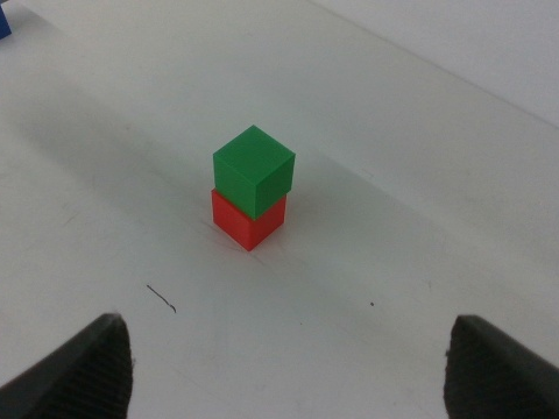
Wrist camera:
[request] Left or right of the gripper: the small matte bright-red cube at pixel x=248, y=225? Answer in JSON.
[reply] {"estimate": "left"}
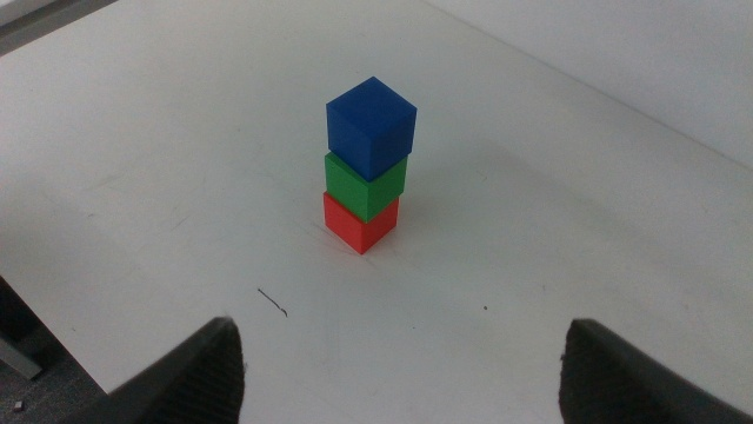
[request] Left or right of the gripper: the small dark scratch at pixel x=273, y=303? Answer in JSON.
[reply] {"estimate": "left"}
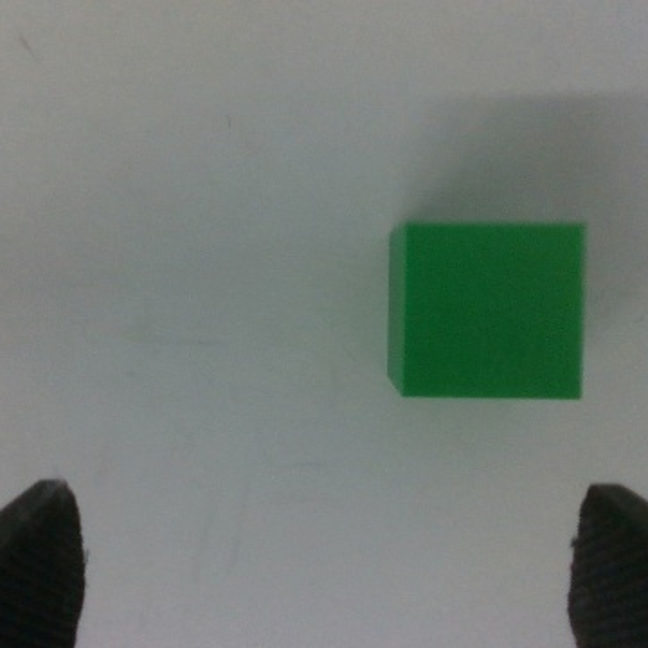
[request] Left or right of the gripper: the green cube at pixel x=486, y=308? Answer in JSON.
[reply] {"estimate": "right"}
